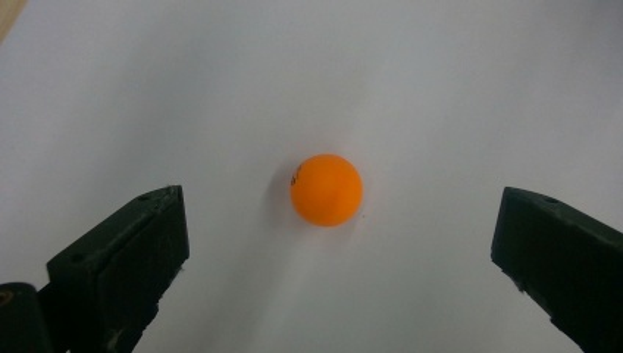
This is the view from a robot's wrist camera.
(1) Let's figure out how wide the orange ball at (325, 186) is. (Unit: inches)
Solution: 1.5 inches
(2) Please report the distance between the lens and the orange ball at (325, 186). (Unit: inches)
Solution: 6.5 inches
